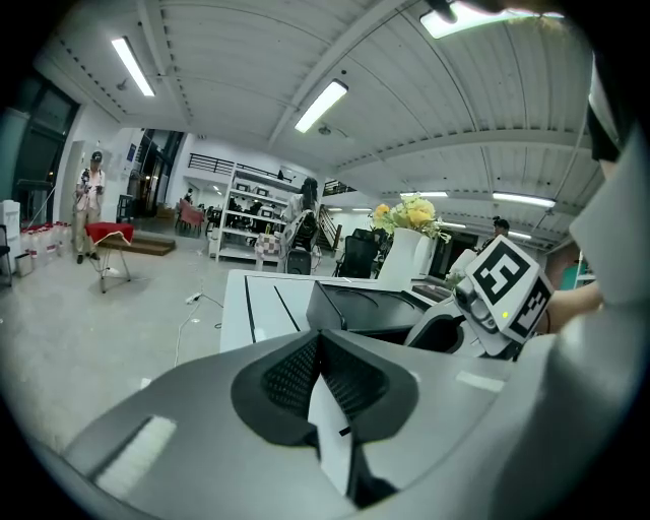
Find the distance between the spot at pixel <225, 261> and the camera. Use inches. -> 110.9 in
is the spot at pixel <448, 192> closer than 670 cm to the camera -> yes
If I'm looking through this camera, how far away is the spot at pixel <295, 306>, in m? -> 0.338 m
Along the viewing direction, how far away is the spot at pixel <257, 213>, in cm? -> 308.8 cm
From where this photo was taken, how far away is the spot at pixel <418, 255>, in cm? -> 479.1 cm
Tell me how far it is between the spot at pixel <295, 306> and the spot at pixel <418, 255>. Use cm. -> 563.8 cm
